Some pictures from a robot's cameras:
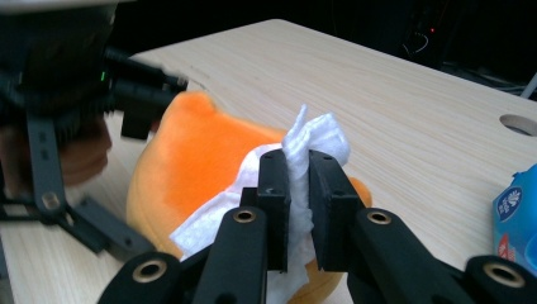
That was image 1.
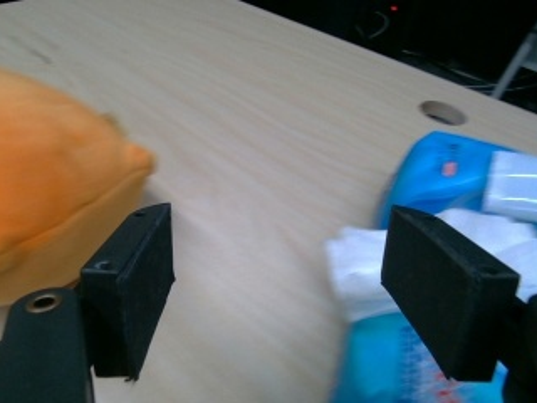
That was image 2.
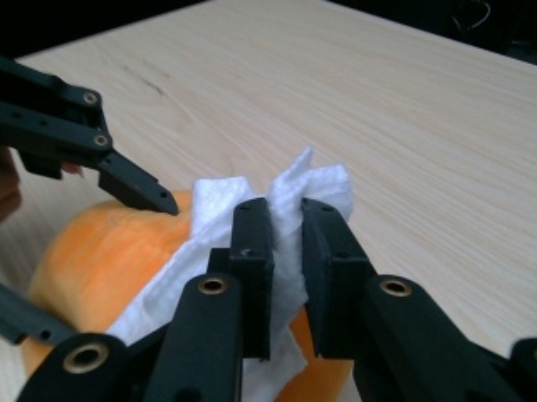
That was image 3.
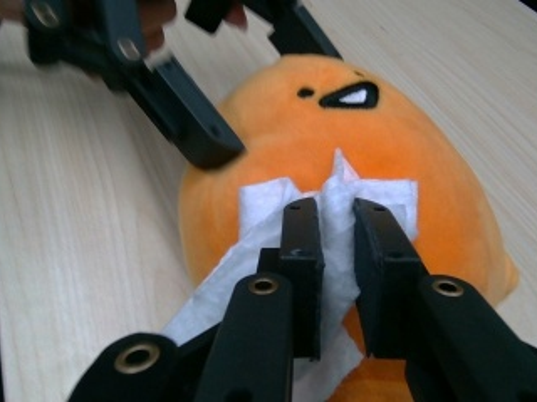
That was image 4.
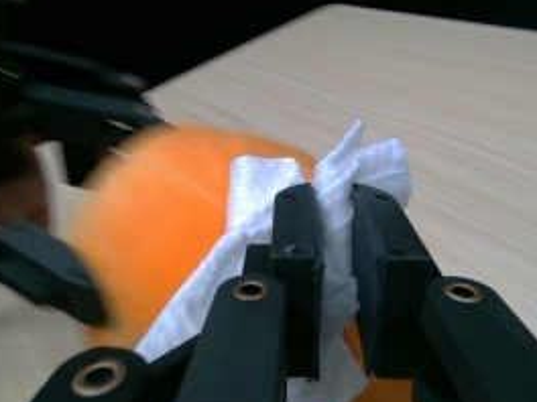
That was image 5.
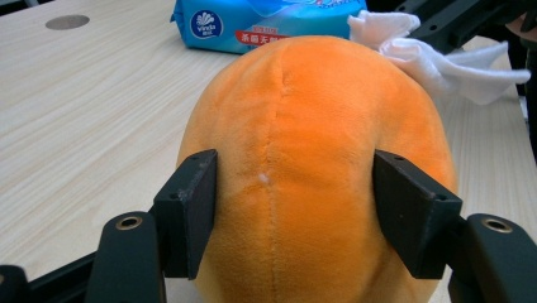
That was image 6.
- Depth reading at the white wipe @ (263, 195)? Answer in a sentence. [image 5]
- The range from the camera to the white wipe @ (263, 195) is 4.4 in.
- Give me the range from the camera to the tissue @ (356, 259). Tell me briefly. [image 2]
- The camera depth at the tissue @ (356, 259) is 6.7 in.
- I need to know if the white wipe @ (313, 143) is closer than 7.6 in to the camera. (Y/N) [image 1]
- Y
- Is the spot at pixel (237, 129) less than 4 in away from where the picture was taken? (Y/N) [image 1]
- N
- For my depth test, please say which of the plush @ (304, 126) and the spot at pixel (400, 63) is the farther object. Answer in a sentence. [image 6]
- As for the plush @ (304, 126) and the spot at pixel (400, 63), the farther away is the spot at pixel (400, 63).
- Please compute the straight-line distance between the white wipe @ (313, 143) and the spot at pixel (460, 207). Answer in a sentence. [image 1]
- The straight-line distance between the white wipe @ (313, 143) and the spot at pixel (460, 207) is 8.5 in.
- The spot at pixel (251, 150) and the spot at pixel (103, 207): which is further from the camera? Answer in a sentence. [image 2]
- Comparing the spot at pixel (103, 207) and the spot at pixel (251, 150), the more distant object is the spot at pixel (251, 150).
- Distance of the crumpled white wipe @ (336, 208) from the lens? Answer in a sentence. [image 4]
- The distance from the camera to the crumpled white wipe @ (336, 208) comes out to 3.8 in.
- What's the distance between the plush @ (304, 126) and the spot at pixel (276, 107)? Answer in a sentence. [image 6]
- In the real scene, the plush @ (304, 126) and the spot at pixel (276, 107) are separated by 0.4 in, point to point.
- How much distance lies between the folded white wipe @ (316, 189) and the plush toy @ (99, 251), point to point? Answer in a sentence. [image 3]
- The distance separating the folded white wipe @ (316, 189) and the plush toy @ (99, 251) is roughly 2.8 in.
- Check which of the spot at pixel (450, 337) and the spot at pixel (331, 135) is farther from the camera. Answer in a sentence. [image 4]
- Depth comparison of the spot at pixel (450, 337) and the spot at pixel (331, 135): the farther is the spot at pixel (331, 135).
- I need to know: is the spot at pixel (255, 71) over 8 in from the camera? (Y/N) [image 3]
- Y
